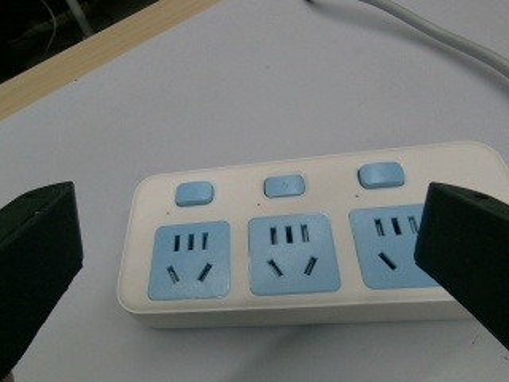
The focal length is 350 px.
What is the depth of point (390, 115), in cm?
20.4
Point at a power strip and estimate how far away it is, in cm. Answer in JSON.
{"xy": [268, 242], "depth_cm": 14.3}
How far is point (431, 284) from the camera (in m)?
0.12
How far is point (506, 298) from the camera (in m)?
0.07
